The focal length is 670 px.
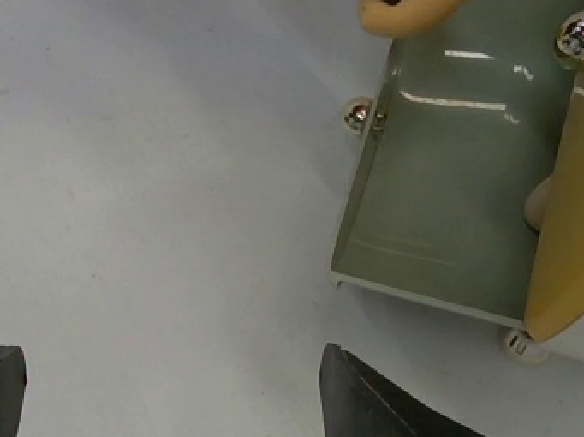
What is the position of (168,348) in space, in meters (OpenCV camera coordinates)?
(-0.069, 0.073, 0.365)

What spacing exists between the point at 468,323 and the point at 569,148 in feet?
0.398

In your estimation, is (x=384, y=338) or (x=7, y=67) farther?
(x=7, y=67)

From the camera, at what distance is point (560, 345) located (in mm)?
256

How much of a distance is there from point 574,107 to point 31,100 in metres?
0.334

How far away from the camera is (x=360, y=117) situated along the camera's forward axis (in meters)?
0.362

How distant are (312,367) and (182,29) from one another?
0.849 feet

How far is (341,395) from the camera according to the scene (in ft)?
0.435

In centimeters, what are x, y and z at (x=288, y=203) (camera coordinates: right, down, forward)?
(-0.3, -0.9, 41.0)

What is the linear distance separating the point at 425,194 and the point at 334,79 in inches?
4.20

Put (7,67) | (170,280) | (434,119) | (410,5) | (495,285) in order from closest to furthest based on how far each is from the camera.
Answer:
(410,5) → (495,285) → (170,280) → (434,119) → (7,67)

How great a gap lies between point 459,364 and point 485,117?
0.151 metres

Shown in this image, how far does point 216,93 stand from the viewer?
451 mm

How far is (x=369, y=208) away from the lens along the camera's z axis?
388mm

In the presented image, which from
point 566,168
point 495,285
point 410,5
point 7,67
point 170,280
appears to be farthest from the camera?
point 7,67

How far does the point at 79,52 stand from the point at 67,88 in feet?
0.104

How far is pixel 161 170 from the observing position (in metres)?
0.423

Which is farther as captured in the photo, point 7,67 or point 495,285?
point 7,67

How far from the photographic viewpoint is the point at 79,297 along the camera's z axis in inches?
14.99

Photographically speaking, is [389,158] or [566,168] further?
[389,158]

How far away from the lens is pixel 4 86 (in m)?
0.460

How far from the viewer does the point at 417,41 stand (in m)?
0.410

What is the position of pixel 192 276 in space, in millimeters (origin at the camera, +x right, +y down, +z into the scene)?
(-58, 34, 387)
